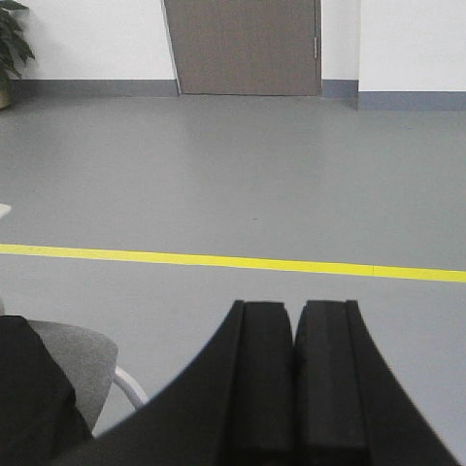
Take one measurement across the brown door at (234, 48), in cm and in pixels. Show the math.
Real size ≈ 92.6 cm
Endpoints: (172, 48), (320, 48)
Size in the image = 320 − 172 = 148 px
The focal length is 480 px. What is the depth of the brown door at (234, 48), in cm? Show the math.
Distance from the camera = focal length × real size / size in the image = 480 × 92.6 / 148 = 300.3 cm
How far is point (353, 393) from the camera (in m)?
0.087
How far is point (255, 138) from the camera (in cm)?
249.1
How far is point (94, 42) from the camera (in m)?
3.049
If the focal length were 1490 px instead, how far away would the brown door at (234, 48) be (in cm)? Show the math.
Distance from the camera = focal length × real size / size in the image = 1490 × 92.6 / 148 = 932.3 cm
